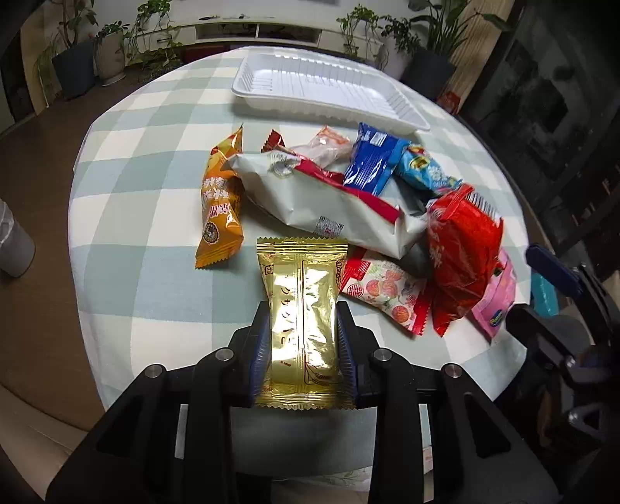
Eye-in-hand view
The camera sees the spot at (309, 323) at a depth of 11 cm.
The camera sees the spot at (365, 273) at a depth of 16 cm.
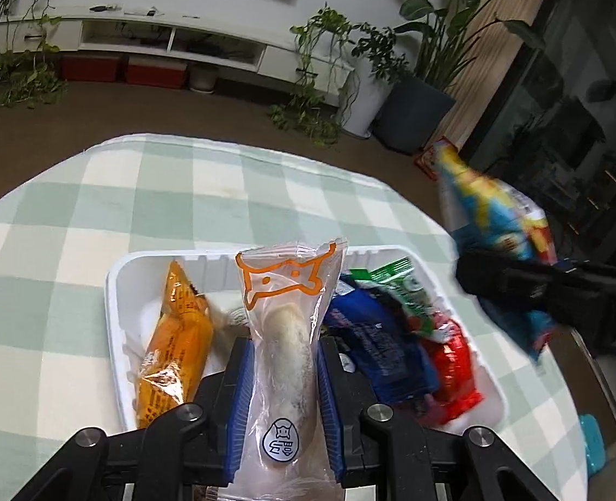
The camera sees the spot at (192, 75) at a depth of 171 cm.
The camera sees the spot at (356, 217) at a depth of 41 cm.
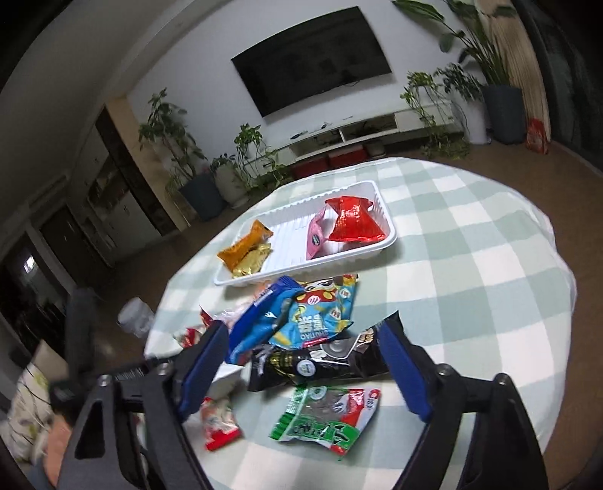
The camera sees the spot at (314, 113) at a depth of 197 cm.
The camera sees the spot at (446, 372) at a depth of 6 cm.
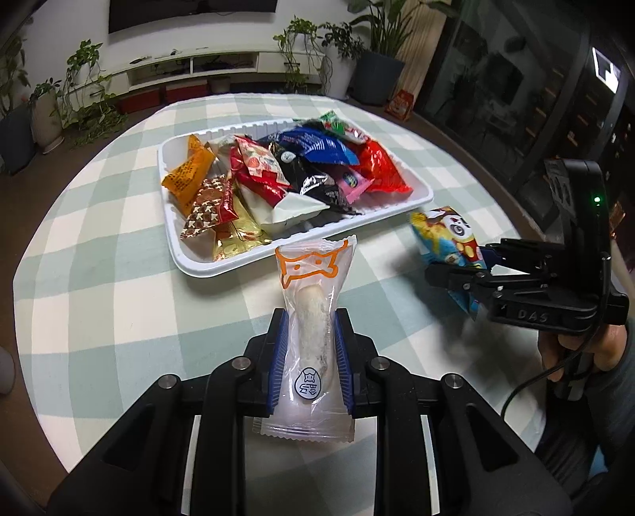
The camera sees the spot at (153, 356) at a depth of 14 cm.
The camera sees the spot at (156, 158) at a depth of 26 cm.
